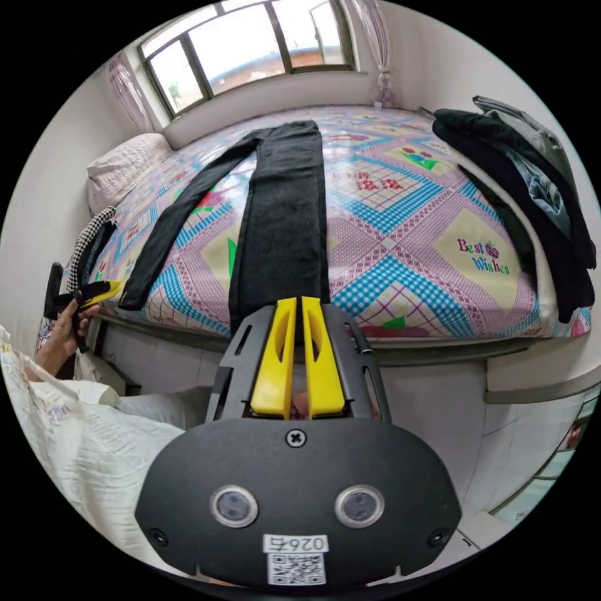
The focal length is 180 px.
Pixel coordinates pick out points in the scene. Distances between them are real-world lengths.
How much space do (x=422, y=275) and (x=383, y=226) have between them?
9.7 centimetres

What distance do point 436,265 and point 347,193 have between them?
203 millimetres

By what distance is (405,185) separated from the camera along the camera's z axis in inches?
10.72

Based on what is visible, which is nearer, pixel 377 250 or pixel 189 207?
pixel 377 250

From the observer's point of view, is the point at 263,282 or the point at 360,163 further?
the point at 360,163

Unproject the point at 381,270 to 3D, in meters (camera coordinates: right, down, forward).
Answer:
(0.106, -0.047, 0.221)

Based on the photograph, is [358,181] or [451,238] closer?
[451,238]

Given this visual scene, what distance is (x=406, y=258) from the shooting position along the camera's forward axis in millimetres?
222

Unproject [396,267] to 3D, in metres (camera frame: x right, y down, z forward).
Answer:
(0.130, -0.052, 0.221)

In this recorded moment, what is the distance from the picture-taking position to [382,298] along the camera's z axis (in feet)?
0.66

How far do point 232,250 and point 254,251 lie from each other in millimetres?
43

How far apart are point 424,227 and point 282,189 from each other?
0.887 feet

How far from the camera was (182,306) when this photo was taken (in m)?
0.26

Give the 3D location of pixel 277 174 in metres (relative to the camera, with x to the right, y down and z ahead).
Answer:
(-0.055, -0.289, 0.330)

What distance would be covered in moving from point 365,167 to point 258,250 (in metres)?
0.32

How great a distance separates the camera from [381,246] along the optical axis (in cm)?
23.5

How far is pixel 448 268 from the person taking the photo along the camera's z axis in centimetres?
19.9

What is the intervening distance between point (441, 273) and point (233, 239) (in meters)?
0.33

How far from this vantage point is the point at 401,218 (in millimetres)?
241

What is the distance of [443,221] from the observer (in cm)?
22.4

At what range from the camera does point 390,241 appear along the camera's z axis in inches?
9.19
